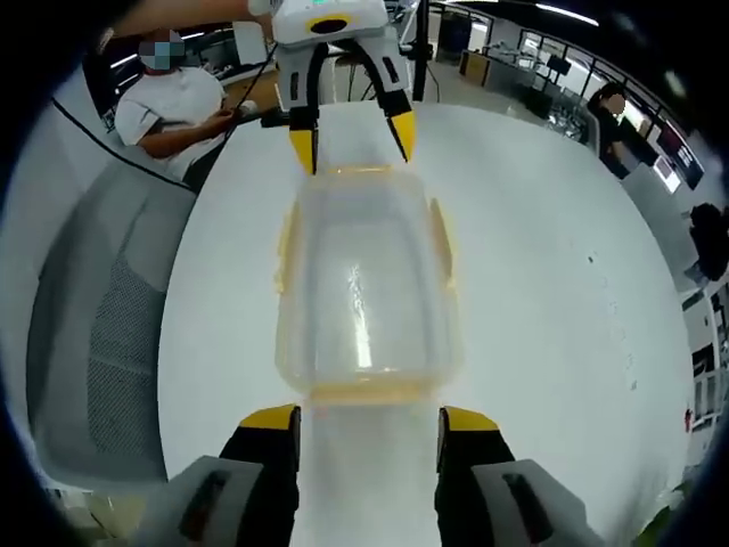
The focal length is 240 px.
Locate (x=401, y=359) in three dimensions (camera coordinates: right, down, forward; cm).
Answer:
(2.9, 5.6, 19.3)

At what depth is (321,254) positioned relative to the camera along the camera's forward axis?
23.8 cm

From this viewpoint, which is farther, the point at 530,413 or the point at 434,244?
the point at 434,244

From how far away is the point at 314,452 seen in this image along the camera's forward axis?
15.9cm

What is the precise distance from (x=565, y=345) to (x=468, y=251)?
0.507 ft

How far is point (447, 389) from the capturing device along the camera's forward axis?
7.09 inches

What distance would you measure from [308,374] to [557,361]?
0.805 ft

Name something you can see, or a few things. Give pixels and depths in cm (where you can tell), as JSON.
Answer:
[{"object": "container", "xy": [362, 275], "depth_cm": 22.8}, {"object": "seated person", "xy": [171, 101]}]

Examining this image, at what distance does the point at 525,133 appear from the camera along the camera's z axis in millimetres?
407

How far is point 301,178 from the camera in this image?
0.976 ft

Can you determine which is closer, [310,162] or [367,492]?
[367,492]

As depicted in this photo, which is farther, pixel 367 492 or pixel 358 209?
pixel 358 209

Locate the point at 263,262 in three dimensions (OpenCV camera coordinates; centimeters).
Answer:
(-10.9, -3.1, 23.7)

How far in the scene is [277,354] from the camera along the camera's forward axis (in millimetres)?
195

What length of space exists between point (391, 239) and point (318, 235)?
77 mm

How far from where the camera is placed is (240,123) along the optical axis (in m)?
0.656

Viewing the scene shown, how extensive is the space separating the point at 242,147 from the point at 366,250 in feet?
1.184

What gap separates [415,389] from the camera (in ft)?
0.595
